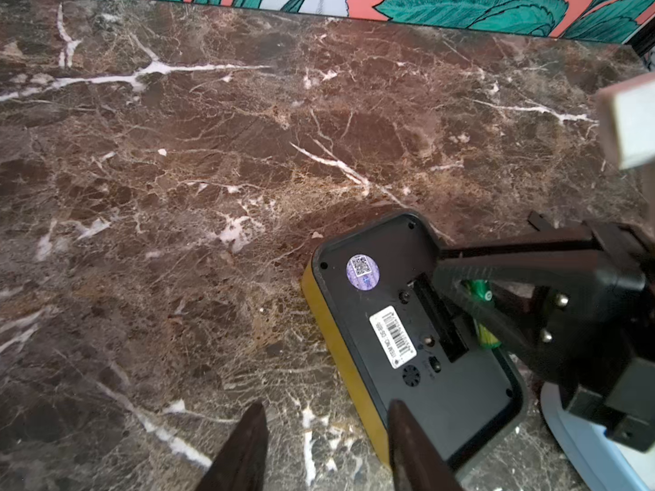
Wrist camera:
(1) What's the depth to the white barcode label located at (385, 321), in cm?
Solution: 19.3
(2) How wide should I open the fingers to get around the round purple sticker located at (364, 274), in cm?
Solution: 2.3
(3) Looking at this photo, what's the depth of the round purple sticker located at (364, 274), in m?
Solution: 0.202
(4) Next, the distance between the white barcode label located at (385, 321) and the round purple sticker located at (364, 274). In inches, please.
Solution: 1.2
